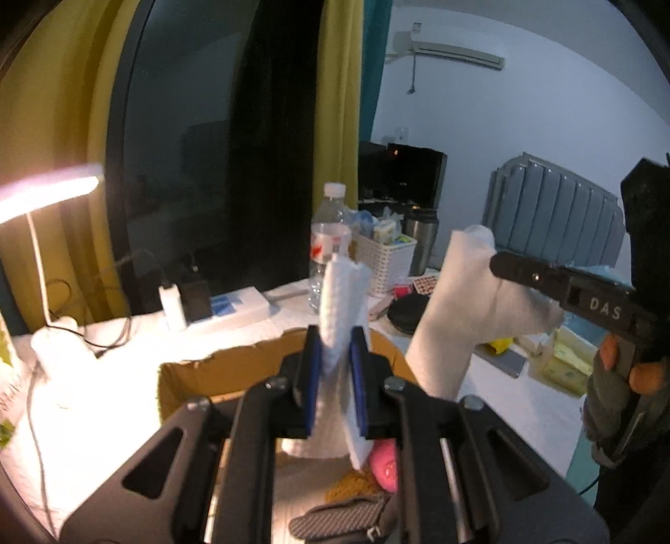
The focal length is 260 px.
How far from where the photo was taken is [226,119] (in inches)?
28.12

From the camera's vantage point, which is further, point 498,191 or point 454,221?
point 454,221

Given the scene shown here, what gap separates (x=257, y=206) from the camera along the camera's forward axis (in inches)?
38.04

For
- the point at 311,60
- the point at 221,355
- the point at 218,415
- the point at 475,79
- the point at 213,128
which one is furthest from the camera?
the point at 475,79

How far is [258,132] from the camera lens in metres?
0.858

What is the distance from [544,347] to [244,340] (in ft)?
1.818

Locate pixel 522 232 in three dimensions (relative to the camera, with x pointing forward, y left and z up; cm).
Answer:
(170.6, -159.4, 31.8)

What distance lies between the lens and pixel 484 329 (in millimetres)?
175

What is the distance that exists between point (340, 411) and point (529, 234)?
7.570 ft

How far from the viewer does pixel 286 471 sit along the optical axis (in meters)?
0.195

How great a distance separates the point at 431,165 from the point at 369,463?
1857 millimetres

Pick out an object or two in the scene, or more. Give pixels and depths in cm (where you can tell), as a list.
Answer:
- open cardboard box (235, 373): 26.2 cm
- grey slipper (335, 521)

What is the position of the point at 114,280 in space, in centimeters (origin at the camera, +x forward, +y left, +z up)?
(41.9, 48.7, -2.5)

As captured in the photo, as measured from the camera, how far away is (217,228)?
0.849 m

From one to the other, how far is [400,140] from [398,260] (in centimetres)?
176.1

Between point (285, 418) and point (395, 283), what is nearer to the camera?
point (285, 418)

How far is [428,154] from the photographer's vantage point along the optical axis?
1.641 meters

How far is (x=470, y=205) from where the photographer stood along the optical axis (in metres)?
1.900
